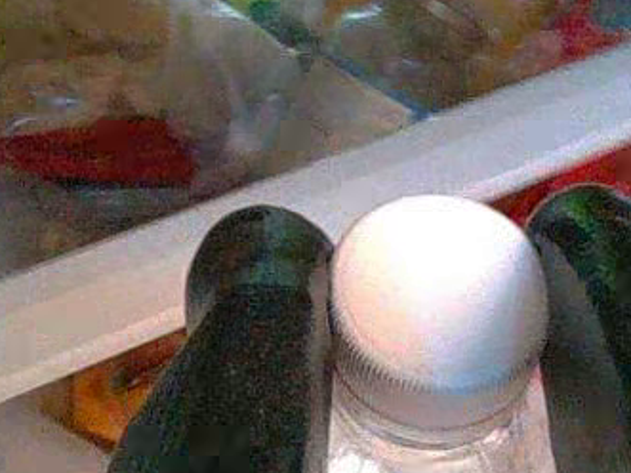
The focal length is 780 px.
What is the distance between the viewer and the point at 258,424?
6.3 centimetres

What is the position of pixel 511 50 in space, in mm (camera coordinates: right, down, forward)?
(99, -93, 382)

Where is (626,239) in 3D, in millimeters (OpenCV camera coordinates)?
(34, 0, 84)

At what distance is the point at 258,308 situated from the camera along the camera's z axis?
77mm

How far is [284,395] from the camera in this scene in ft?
0.217

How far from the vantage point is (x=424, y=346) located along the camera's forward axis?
0.282ft

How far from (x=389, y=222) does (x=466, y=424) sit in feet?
0.083

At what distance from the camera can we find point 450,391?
0.085 meters

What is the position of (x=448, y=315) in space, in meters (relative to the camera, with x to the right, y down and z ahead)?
(0.015, 0.009, 0.088)

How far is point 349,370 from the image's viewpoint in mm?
90

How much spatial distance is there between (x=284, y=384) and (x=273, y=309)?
1.1cm

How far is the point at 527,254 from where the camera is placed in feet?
0.299

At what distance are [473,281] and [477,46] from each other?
31.3 cm

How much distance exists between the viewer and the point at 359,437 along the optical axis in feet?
0.331

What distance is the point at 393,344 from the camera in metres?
0.086
